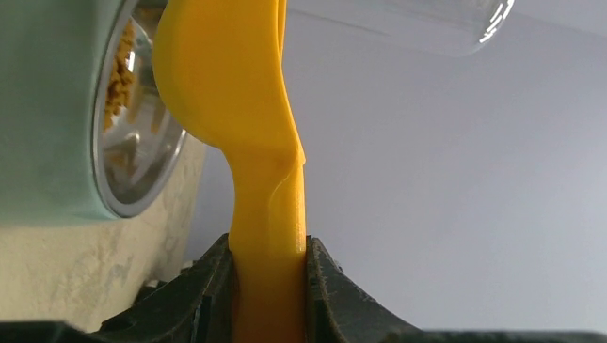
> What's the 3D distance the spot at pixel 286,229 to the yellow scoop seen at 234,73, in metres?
About 0.045 m.
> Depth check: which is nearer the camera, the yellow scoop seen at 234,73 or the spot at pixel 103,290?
The yellow scoop seen at 234,73.
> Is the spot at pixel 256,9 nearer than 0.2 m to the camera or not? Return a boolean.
True
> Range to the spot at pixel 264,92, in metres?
About 0.112 m.
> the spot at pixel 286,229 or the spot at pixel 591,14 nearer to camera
The spot at pixel 286,229.
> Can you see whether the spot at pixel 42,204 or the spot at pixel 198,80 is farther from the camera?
The spot at pixel 42,204.
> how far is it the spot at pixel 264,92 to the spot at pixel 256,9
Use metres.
About 0.022 m.
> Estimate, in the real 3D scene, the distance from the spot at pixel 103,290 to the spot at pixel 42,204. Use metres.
About 0.211 m.
